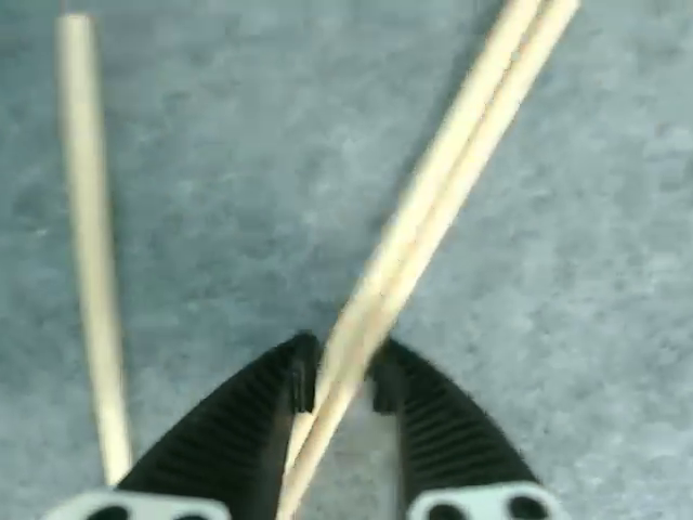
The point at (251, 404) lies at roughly 4.0 inches from the camera.
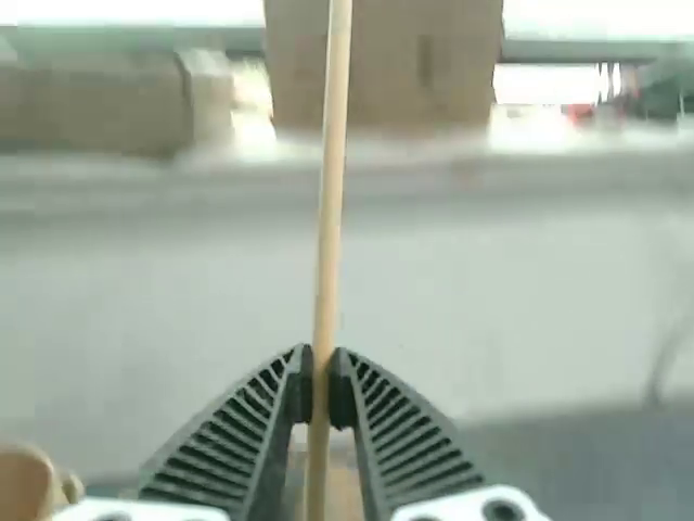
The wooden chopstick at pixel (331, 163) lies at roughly 5.0 inches from the camera.
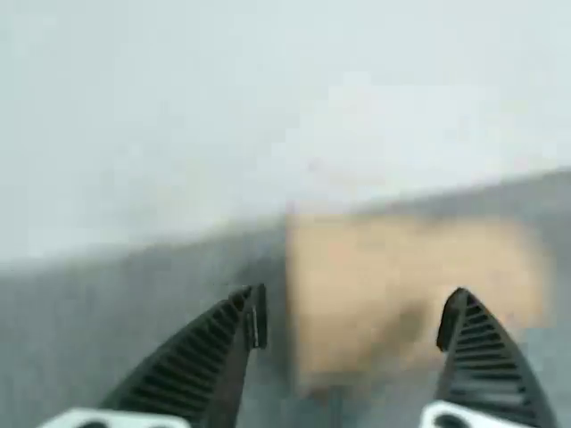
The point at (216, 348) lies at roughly 3.9 inches from the camera.
